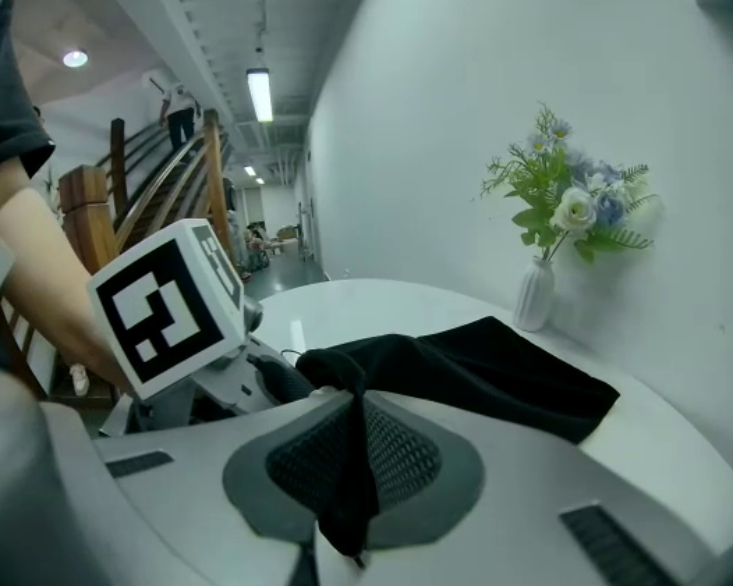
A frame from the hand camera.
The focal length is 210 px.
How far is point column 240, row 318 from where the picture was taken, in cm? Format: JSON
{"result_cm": 10.0}
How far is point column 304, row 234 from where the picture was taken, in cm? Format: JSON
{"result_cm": 401.6}
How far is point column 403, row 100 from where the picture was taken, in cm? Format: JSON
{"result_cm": 60.1}
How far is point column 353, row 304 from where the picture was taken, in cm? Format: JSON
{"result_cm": 47.6}
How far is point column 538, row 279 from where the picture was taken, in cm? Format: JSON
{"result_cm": 29.4}
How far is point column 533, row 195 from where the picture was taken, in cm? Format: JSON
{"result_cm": 22.4}
